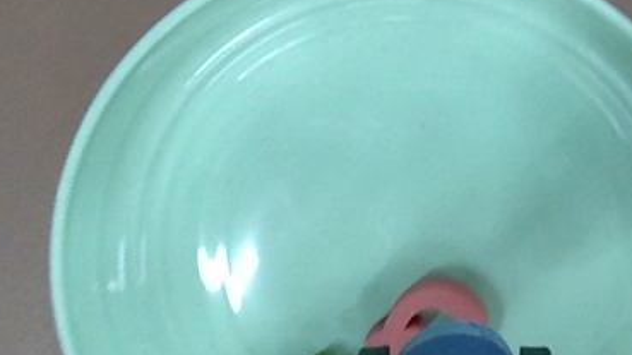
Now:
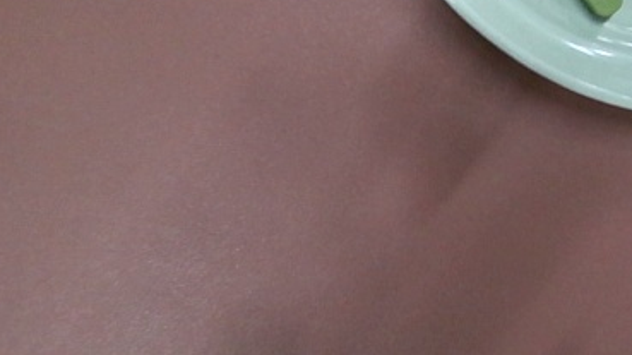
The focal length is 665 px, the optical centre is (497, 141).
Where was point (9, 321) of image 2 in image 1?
out of view
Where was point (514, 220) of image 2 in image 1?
out of view
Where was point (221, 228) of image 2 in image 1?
out of view
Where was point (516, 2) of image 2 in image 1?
out of view
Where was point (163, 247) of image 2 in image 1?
out of view
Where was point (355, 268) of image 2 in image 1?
out of view
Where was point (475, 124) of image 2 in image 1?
out of view
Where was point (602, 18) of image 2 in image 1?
out of view
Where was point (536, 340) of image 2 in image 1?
out of view
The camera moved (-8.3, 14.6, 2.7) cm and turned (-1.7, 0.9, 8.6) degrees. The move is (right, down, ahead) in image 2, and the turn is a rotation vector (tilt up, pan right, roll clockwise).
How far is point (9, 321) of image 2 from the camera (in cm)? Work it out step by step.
In image 1: out of view, so can't triangulate
Depth ≈ 21.4 cm
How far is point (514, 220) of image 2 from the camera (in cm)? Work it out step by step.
In image 1: out of view, so can't triangulate
Depth ≈ 21.3 cm
